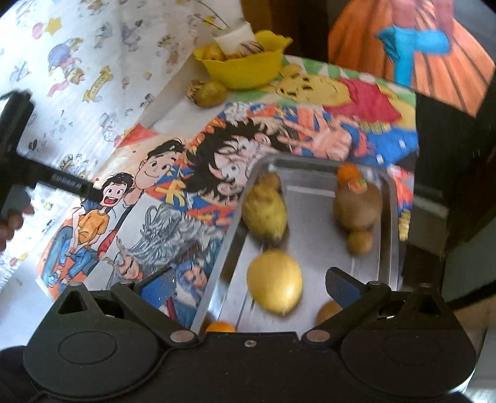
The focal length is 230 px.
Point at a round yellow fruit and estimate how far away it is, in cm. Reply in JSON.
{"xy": [274, 280], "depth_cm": 20.1}
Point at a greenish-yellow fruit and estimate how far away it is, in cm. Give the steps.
Position in the image: (265, 212)
Edges: (255, 236), (274, 190)
Span in pixels = sqrt((274 - 255)^2 + (236 - 190)^2) = 50 px
Physical span ≈ 5.5 cm
Distance = focal length * physical span / span in pixels = 230 * 5.5 / 50 = 25.3 cm
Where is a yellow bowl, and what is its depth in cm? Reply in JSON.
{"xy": [244, 66], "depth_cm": 38.3}
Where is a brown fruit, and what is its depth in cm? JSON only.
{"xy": [356, 205], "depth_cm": 23.1}
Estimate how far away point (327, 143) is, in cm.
33.5
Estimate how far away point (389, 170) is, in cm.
28.8
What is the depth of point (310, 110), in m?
0.365
